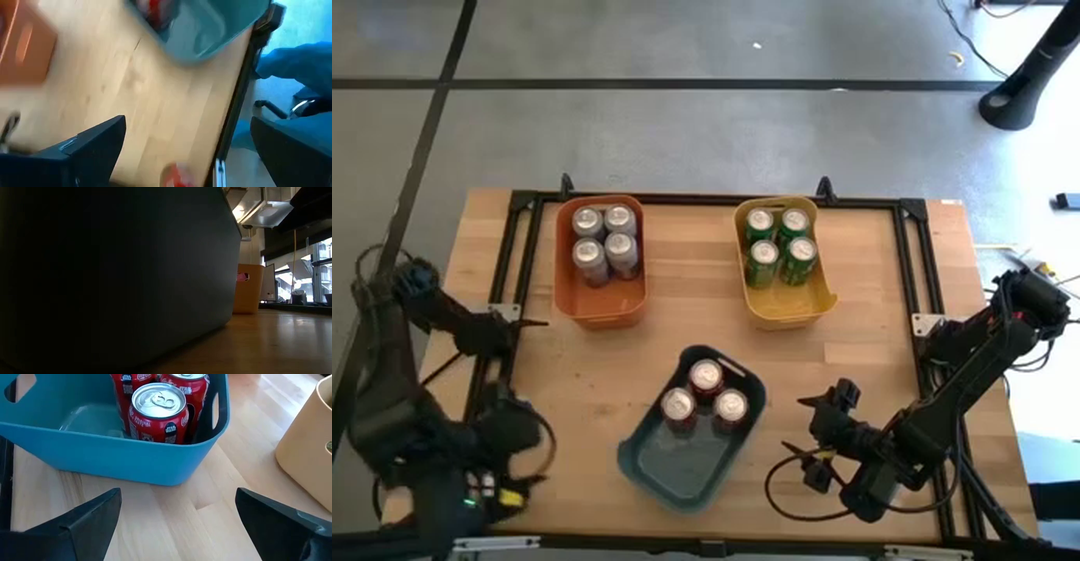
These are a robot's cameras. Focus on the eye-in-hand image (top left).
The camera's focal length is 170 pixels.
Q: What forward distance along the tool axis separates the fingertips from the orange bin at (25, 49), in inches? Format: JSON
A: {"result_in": 7.5}
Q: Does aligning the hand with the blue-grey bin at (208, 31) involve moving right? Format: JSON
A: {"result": true}
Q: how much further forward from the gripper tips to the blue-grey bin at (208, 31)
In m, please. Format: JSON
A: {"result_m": 0.305}
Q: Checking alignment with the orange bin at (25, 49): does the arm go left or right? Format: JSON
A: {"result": "left"}
